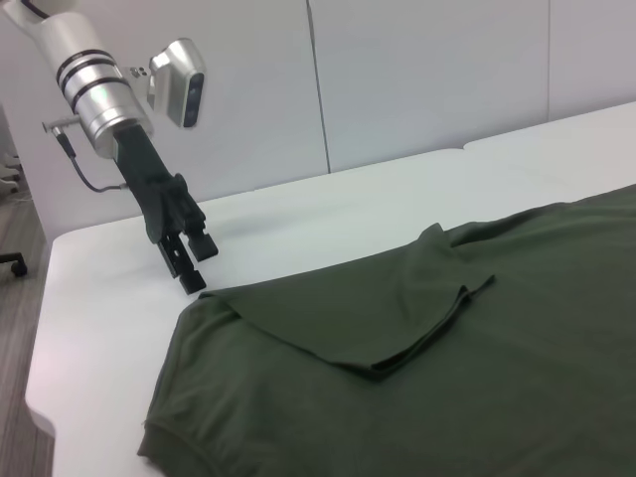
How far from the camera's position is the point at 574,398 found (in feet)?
1.204

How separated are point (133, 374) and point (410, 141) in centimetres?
61.1

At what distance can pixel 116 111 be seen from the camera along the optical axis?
1.937ft

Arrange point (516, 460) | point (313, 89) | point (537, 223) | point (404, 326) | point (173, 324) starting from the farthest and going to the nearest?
point (313, 89) → point (537, 223) → point (173, 324) → point (404, 326) → point (516, 460)

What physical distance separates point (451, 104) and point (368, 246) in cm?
41.6

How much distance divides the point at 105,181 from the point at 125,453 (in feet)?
1.628

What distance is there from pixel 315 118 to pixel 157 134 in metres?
0.225

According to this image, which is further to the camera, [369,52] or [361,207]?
[369,52]

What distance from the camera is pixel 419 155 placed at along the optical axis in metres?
0.939

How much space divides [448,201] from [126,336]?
15.90 inches

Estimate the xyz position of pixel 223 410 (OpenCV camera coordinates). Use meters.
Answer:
(-0.066, 0.112, 0.398)

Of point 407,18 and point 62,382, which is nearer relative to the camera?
point 62,382

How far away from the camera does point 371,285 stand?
531 millimetres

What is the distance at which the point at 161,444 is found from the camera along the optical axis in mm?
381

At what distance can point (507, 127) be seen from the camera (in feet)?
3.302

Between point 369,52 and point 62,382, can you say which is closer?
point 62,382

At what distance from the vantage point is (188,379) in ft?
1.446

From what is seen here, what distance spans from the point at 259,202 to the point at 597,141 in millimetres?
495

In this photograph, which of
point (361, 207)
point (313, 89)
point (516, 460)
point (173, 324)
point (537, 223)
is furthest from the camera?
point (313, 89)

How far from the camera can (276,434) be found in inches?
14.53

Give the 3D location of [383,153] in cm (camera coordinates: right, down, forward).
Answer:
(9.2, -13.5, 93.9)

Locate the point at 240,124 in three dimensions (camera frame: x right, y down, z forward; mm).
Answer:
(-117, -162, 847)

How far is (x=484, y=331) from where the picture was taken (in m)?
0.444
